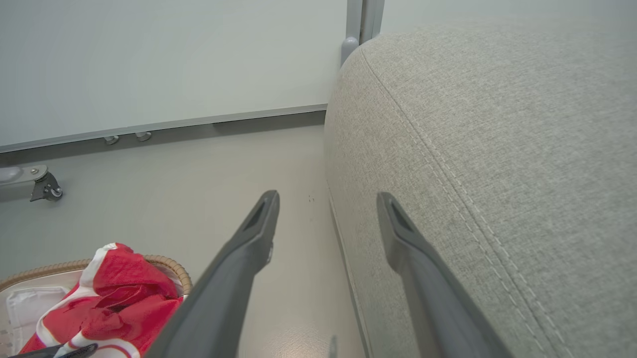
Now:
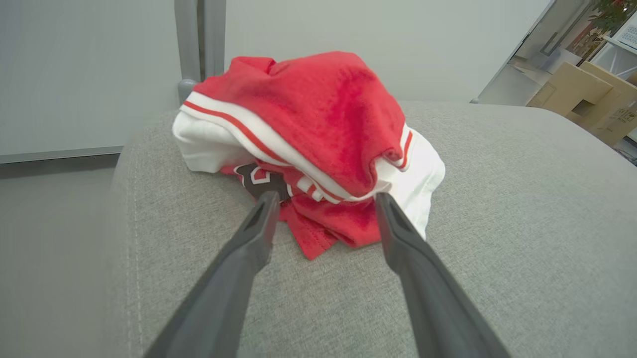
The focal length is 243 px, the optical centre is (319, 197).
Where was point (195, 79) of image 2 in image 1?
[356, 37]
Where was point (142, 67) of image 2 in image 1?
[312, 33]
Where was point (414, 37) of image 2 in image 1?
out of view
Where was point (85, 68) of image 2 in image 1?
[272, 40]
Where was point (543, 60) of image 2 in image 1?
out of view
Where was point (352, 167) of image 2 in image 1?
out of view
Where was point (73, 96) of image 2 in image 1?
[261, 66]
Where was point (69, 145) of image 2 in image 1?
[252, 111]
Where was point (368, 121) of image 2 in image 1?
out of view
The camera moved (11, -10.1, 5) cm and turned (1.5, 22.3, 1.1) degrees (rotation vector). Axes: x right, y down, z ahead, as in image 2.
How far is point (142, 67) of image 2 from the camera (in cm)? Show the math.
In image 1: (312, 33)
Lens distortion: too large to triangulate
Depth ≈ 44.1 cm
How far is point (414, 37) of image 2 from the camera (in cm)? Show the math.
In image 1: out of view, so can't triangulate
Depth ≈ 61.9 cm
